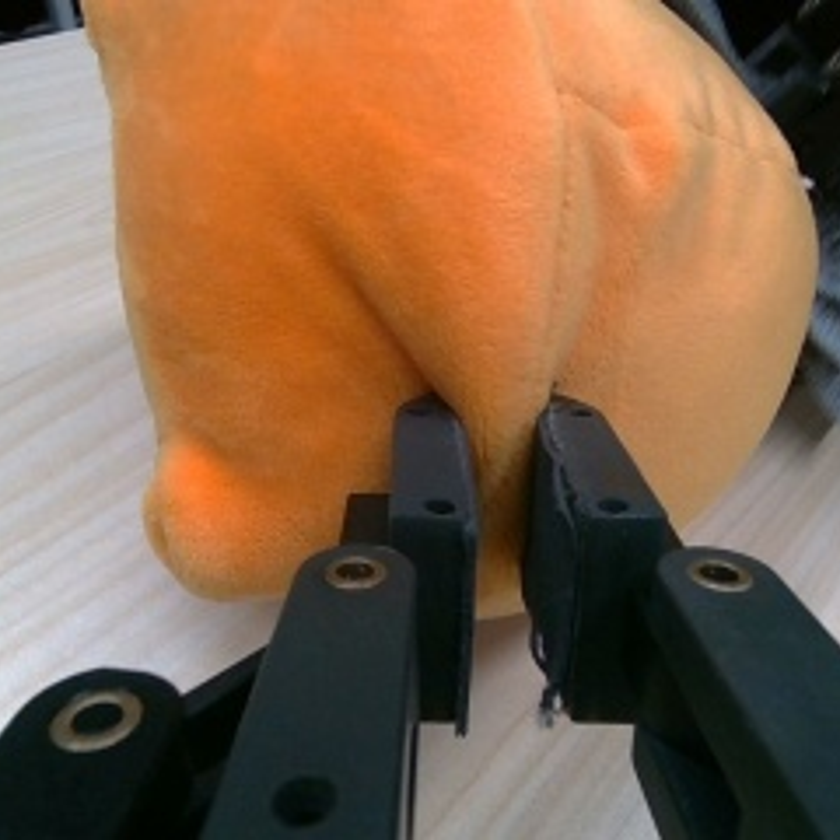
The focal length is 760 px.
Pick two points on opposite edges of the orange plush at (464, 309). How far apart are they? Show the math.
Real size: about 10.3 cm
Endpoints: (127, 309), (806, 309)
Apparent size = 806 - 127 = 679 px
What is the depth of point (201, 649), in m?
0.143
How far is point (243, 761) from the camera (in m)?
0.051
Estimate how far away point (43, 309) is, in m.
0.213
